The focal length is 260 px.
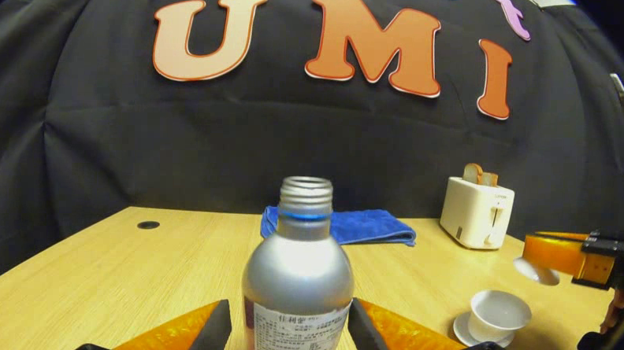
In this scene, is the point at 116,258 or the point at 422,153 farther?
the point at 422,153

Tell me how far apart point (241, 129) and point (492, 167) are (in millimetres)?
697

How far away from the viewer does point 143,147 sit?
1.735 ft

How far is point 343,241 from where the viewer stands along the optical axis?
1.546 ft

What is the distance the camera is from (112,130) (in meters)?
0.495

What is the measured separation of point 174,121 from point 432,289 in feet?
2.151

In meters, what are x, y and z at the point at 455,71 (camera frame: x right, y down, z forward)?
(0.419, -0.347, 0.588)

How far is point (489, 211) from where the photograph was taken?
0.468 m

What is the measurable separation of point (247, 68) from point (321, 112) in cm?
21.5

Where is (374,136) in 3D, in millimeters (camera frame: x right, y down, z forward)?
(160, -113, 623)

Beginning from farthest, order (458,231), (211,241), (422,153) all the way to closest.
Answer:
(422,153) > (458,231) > (211,241)

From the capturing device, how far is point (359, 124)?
60.9 cm

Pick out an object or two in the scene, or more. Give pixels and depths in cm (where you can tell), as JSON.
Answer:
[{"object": "silver metal water bottle", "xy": [298, 296]}, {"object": "light wooden table", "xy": [136, 273], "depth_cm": 27.3}, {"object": "open white teacup", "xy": [497, 312]}]

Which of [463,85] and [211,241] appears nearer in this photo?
[211,241]

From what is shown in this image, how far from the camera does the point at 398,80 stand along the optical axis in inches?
22.94

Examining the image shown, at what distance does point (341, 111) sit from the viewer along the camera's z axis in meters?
0.593

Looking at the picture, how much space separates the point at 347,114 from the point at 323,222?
52.9cm

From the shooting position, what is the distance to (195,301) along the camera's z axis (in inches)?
9.57
